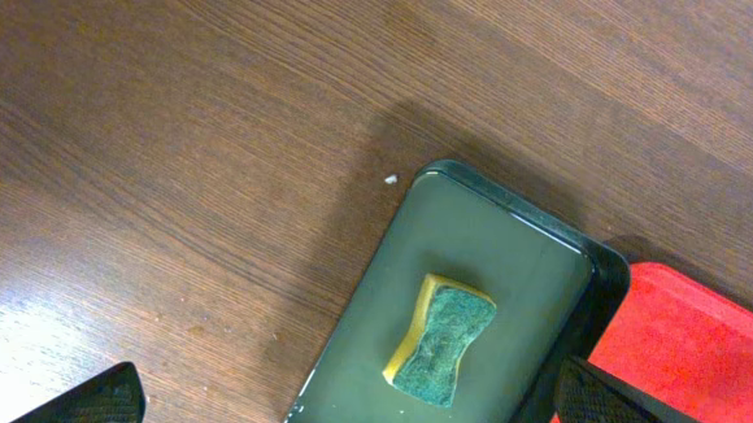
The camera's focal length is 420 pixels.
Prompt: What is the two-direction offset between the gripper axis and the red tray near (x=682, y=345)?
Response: Right: 29.3 cm and down: 18.0 cm.

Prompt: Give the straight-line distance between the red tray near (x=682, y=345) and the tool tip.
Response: Approx. 40.8 cm.

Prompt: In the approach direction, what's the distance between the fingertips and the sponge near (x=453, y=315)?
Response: Approx. 19.3 cm.

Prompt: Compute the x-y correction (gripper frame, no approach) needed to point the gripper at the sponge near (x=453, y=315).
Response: Right: 7.7 cm and down: 12.7 cm.

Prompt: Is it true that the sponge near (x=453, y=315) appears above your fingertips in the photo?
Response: Yes.

